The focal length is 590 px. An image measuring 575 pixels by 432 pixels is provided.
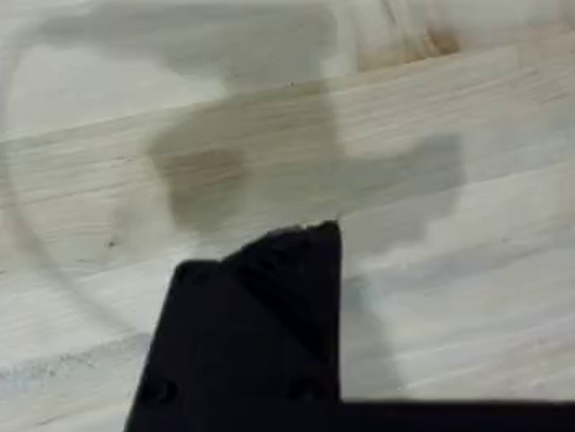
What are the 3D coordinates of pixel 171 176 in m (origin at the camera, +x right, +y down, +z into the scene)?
(-0.073, -0.025, 0.385)

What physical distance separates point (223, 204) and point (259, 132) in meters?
0.052

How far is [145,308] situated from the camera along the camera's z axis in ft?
1.315

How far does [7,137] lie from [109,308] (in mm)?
122

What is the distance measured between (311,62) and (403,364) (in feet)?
0.742

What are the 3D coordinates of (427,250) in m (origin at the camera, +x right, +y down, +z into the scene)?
(0.100, 0.025, 0.418)

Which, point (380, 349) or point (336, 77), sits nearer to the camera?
point (336, 77)

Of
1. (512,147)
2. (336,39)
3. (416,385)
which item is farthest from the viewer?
(416,385)

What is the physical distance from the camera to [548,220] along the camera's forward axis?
426 mm

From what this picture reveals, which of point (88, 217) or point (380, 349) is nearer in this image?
point (88, 217)

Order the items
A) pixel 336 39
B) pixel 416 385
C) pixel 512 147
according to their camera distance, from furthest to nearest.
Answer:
pixel 416 385 → pixel 512 147 → pixel 336 39

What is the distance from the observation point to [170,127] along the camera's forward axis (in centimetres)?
37.8

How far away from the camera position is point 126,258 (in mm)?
392

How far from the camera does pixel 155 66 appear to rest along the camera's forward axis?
14.51 inches

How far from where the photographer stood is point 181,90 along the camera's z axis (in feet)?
1.226

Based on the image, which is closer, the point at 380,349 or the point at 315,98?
the point at 315,98

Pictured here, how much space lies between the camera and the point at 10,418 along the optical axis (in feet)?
1.329

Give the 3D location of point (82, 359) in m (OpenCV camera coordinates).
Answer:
(-0.132, 0.093, 0.403)

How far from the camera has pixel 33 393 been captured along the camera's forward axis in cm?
40.4

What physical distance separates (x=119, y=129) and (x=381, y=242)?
0.188 meters

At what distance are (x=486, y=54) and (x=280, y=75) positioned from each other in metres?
0.142

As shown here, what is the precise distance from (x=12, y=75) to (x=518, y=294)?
37.1cm

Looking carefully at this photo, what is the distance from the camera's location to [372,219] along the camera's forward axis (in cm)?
40.8
